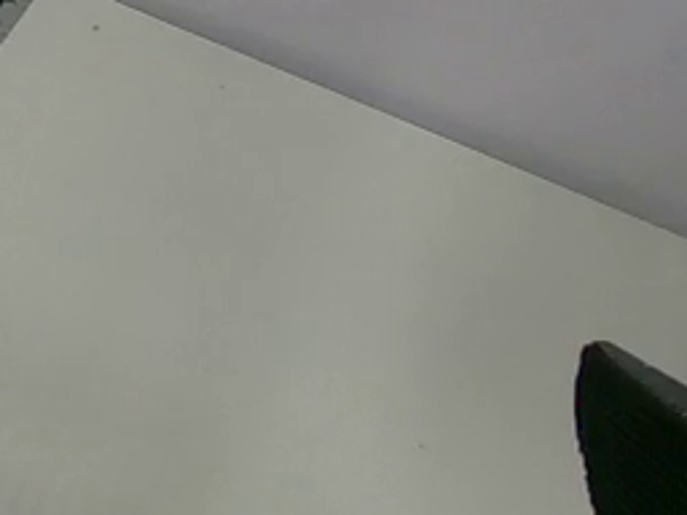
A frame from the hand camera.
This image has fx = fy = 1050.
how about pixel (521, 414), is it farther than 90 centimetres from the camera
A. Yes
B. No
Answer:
B.
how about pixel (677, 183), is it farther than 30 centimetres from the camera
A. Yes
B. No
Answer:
A.
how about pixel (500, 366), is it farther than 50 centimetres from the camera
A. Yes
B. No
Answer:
A.
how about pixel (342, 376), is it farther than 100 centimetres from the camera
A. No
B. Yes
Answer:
A.
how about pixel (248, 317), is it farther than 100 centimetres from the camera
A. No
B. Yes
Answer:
A.
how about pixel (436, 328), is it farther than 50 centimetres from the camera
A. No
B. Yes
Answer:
B.
